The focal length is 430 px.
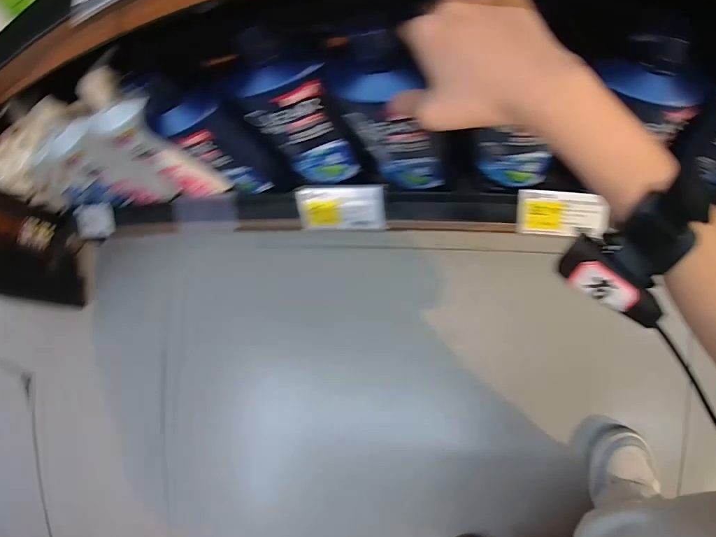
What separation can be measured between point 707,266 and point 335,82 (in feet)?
0.927

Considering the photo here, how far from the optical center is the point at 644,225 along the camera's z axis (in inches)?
6.85

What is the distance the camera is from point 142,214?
62.2cm

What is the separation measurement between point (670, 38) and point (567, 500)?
522mm

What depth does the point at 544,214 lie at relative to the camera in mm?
411

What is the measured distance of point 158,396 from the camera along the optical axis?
25.60 inches

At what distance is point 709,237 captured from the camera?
0.152m

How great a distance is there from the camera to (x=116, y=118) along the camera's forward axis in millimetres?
363

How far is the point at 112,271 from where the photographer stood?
703mm

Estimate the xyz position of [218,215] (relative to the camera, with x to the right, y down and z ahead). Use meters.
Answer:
(-0.178, -0.067, 0.522)

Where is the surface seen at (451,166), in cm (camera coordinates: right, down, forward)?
(9.7, -11.0, 44.2)

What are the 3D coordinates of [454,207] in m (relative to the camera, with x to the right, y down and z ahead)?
(0.114, -0.074, 0.502)

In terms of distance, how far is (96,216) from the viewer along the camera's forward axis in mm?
588

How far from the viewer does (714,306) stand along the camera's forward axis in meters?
0.157
